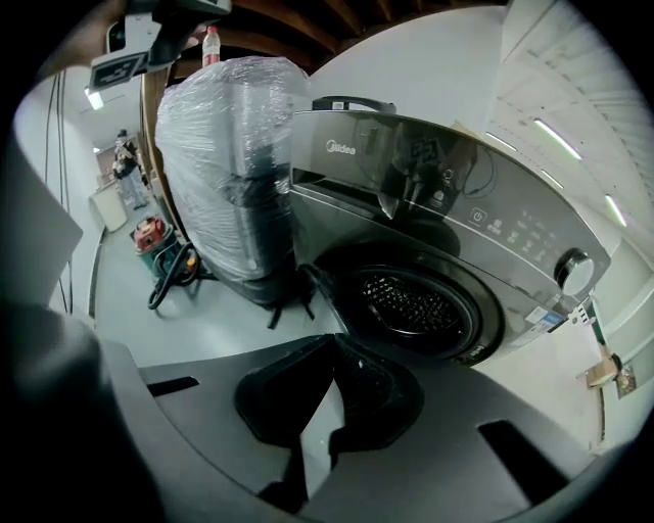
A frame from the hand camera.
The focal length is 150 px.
Compute the depth of the surface at [235, 131] in camera coordinates. Round it.
=> 32 cm
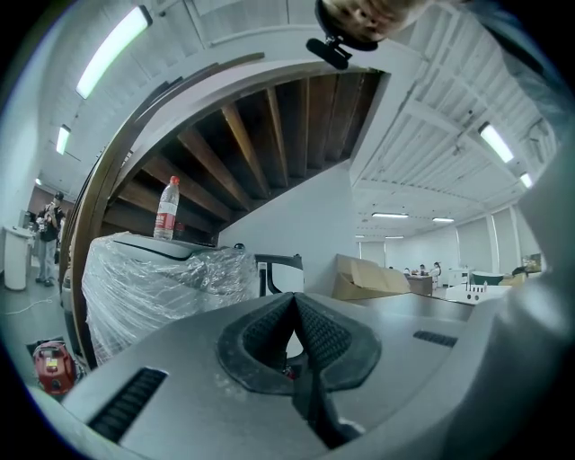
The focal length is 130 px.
Compute the depth of the bottle located at [166, 209] in camera coordinates. Round it.
=> 35 cm
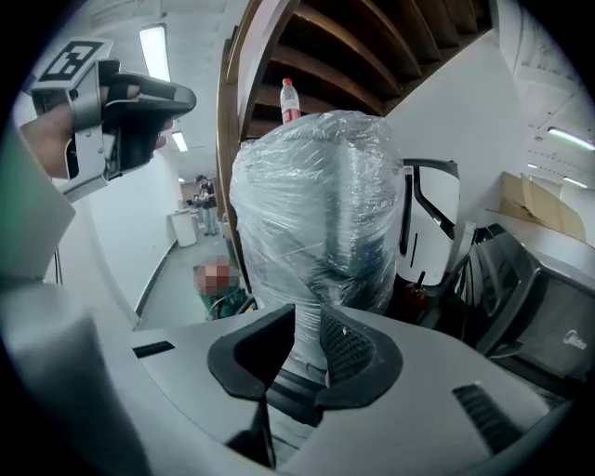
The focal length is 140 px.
Compute the depth of the surface at [390, 267] in camera coordinates. Round it.
=> 40 cm
